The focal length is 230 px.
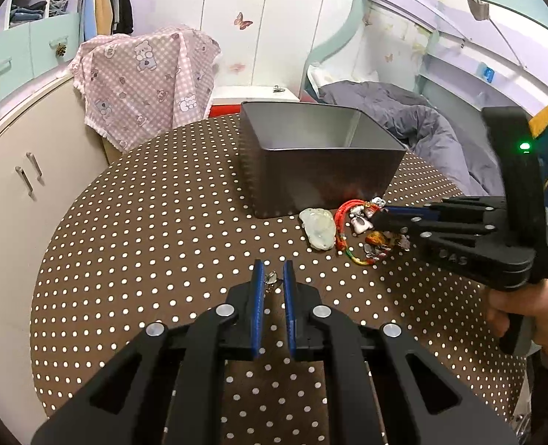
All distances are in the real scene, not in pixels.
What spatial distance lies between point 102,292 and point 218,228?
10.7 centimetres

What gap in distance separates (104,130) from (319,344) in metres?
1.101

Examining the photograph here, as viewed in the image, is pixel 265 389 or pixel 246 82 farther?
pixel 246 82

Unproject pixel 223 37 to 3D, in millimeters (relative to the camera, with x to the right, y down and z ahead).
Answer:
(-331, -1211, 1103)

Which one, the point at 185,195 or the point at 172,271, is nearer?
the point at 172,271

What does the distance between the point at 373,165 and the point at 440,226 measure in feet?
0.264

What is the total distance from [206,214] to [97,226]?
104 mm

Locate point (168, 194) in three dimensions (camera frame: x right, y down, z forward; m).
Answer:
(-0.098, -0.025, 0.195)

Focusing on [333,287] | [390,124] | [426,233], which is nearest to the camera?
[426,233]

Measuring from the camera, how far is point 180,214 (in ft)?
0.598

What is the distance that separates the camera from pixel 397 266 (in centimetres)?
17.5

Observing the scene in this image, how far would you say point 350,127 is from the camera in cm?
24.9

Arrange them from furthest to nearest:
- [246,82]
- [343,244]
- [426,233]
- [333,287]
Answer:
[246,82] → [343,244] → [333,287] → [426,233]

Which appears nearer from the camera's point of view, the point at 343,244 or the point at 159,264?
the point at 159,264

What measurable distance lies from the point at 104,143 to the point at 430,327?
1.216 m

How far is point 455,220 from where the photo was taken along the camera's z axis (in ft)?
0.512

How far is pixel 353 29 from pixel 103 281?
1909 mm

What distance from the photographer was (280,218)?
196mm

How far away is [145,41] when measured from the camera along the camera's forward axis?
53.4cm

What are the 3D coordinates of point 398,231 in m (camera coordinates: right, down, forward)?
(0.101, 0.008, 0.166)

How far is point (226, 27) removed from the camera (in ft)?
3.444

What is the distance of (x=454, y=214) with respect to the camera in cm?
15.5

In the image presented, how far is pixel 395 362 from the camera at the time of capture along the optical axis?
0.171 feet
